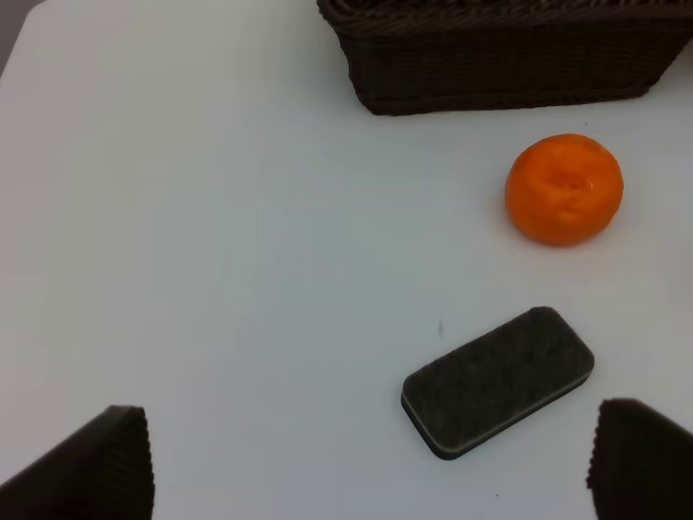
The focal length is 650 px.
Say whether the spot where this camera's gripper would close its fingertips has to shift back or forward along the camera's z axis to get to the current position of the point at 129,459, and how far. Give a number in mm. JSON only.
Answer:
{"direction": "back", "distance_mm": 21}

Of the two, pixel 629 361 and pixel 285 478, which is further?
pixel 629 361

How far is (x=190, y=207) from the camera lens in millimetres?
470

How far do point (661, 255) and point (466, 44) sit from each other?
195 mm

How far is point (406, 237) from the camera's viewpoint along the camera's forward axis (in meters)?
0.46

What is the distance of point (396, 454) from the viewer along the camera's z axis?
1.216 feet

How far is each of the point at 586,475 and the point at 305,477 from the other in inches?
10.57

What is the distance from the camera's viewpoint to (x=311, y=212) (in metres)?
0.47

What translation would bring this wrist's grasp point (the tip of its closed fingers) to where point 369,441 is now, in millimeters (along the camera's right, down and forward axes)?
(7, 70, 251)

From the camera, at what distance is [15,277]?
43.6cm

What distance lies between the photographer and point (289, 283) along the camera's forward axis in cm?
43.5

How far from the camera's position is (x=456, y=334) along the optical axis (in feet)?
1.36

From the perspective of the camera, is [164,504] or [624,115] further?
[624,115]

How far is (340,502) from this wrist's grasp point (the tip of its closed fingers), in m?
0.25

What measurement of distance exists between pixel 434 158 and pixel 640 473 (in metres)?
0.42

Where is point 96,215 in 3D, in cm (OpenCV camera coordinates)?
(-18.0, -3.5, 46.6)

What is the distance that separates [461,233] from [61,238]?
276 mm

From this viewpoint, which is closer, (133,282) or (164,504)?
(164,504)

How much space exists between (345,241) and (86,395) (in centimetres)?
19.0

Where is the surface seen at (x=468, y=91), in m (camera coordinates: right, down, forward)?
(0.088, -0.132, 0.503)

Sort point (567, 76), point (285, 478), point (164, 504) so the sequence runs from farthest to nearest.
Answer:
point (567, 76), point (285, 478), point (164, 504)

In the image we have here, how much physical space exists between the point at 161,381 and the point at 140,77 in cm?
27.8

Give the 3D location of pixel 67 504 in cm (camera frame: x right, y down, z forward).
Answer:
(-3.7, 3.1, 8.7)

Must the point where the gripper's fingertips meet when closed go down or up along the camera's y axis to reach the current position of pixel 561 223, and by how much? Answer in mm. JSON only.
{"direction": "up", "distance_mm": 56}

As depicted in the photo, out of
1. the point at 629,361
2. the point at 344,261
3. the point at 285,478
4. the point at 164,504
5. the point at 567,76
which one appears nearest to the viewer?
the point at 164,504

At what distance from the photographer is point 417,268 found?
1.450ft

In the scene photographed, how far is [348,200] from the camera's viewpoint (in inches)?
18.69
